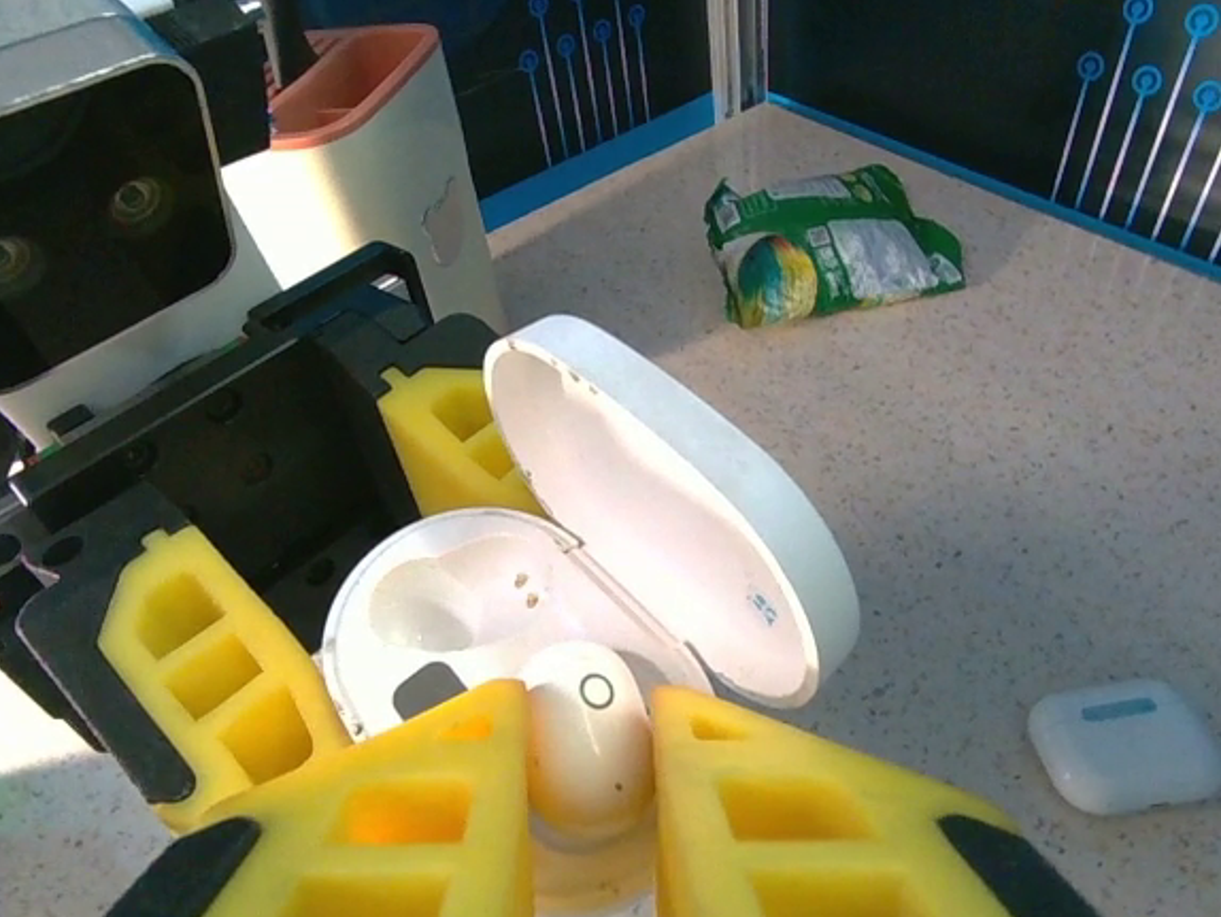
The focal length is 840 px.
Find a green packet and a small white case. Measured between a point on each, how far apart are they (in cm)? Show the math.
Green packet: pixel (832, 243), depth: about 52.8 cm
Small white case: pixel (1128, 739), depth: about 30.2 cm
Gap in the image plane: about 23.3 cm
Depth gap = 52.8 - 30.2 = 22.6 cm
Distance = sqrt(gap in the image plane^2 + depth gap^2) = sqrt(23.3^2 + 22.6^2) = 32.5 cm
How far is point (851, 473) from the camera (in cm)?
43.7
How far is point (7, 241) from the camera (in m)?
0.100
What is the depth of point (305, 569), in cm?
17.2
